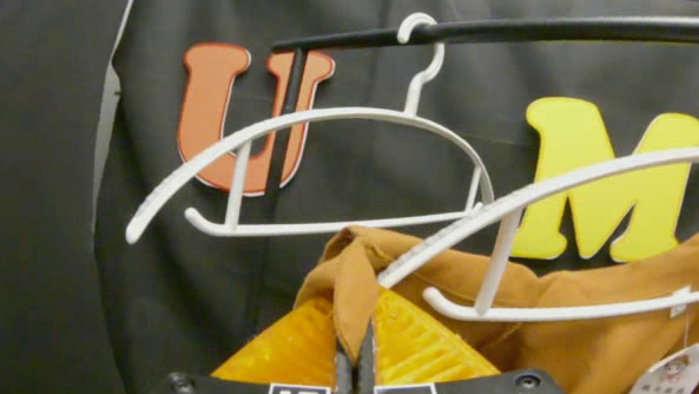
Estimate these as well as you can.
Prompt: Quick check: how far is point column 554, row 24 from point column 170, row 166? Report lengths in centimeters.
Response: ~69.0 centimeters

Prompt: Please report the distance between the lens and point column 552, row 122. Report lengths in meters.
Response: ~0.513 meters

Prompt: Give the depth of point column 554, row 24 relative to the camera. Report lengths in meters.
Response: ~0.182 meters

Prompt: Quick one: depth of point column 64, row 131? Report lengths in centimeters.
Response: ~55.3 centimeters

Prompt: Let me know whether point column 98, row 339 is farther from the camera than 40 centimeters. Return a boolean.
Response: true

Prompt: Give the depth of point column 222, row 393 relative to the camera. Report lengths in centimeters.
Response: ~7.3 centimeters

